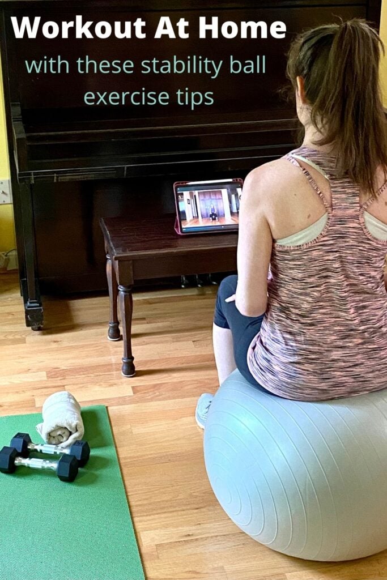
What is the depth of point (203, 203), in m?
2.508
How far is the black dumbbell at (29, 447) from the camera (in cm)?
197.5
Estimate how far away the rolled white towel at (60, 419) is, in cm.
204.5
